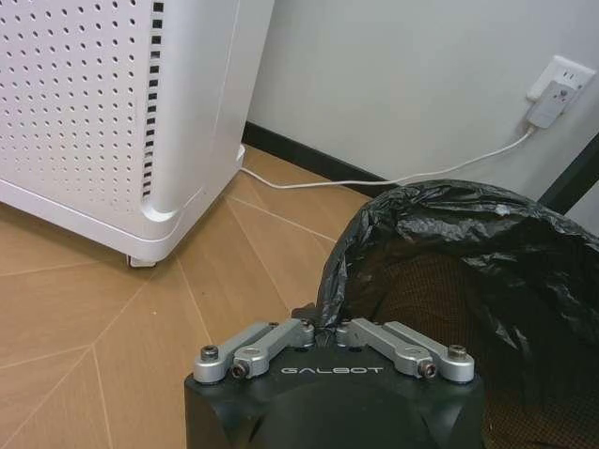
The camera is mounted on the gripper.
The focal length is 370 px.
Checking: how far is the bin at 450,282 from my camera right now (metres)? Roughly 0.269 metres
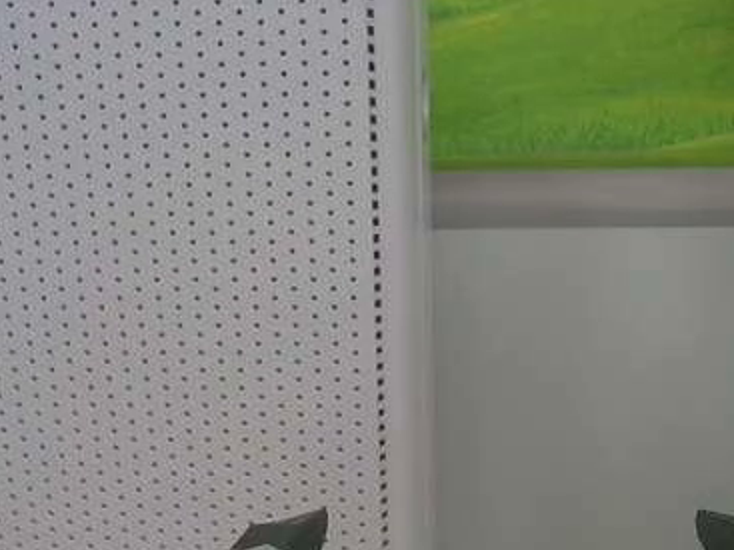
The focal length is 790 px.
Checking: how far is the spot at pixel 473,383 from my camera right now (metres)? Roughly 1.206 metres
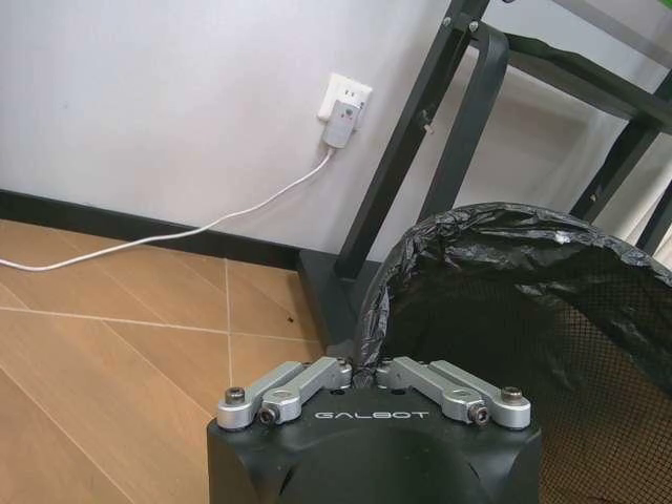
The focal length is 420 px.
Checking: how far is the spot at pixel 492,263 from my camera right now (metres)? Roughly 0.228 metres
